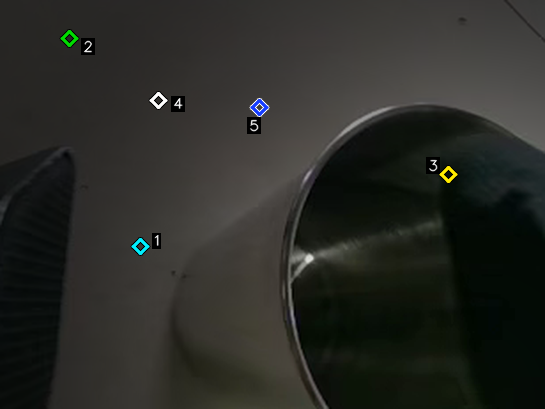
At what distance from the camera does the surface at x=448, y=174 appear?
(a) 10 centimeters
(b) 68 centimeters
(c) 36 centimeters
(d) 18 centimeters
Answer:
a
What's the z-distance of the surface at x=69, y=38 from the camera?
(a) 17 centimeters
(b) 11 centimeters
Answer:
a
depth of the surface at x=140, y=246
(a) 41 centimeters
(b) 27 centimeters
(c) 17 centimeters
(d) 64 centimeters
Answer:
c
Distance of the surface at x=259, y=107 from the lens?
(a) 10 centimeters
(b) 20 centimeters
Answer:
b
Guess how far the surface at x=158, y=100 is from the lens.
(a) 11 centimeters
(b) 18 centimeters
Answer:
b
